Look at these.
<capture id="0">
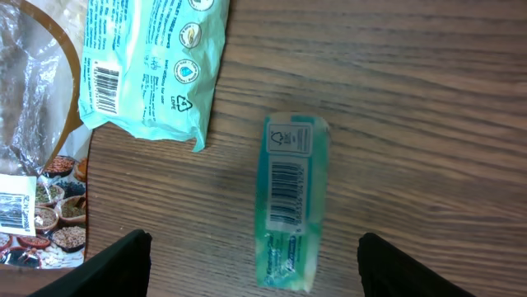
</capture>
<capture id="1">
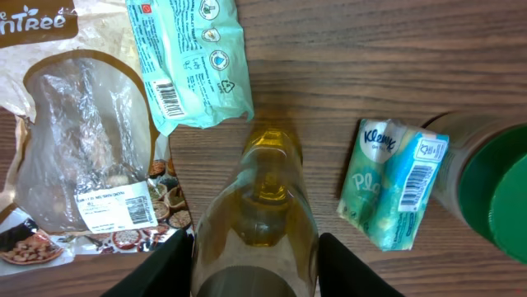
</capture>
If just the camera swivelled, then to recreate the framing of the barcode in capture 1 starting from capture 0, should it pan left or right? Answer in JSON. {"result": "left"}
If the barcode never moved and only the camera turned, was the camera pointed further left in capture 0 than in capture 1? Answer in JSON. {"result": "no"}
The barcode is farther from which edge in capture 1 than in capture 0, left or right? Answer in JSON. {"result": "left"}
